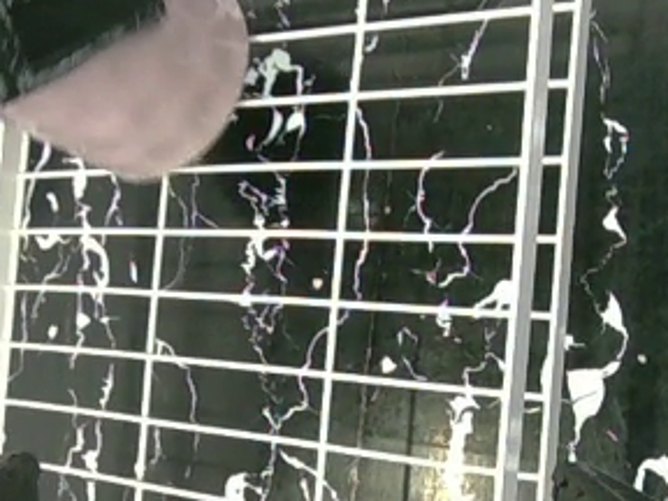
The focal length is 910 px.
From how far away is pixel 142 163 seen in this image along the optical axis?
346 millimetres

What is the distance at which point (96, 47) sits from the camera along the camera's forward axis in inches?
11.09

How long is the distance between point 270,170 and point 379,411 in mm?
120

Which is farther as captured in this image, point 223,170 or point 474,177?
point 223,170

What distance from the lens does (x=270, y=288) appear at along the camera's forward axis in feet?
1.32

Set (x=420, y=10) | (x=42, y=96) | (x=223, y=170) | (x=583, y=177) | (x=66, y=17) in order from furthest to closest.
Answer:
(x=223, y=170), (x=420, y=10), (x=583, y=177), (x=42, y=96), (x=66, y=17)

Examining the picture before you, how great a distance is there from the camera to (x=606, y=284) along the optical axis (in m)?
0.34

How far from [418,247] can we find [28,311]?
219 millimetres

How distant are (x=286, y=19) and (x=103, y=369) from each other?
186 mm

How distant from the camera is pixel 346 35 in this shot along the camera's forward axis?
1.336ft

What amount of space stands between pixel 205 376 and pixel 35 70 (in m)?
0.19

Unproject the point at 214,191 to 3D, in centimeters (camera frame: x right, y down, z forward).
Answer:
(-5.6, -2.7, 42.7)

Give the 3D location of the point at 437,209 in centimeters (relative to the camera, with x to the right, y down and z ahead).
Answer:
(4.1, -1.5, 37.3)

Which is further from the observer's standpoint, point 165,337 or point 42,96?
point 165,337

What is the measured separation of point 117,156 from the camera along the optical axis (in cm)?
33.9

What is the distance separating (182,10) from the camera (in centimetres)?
32.7

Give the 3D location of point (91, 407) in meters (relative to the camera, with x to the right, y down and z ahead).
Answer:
(-0.120, 0.077, 0.439)

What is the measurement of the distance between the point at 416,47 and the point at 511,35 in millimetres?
40

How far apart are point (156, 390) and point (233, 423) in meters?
0.05

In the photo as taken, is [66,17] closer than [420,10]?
Yes

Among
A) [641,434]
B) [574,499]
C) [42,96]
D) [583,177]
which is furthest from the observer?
[583,177]

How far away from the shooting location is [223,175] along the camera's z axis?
0.42m

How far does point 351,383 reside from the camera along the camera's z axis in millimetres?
376
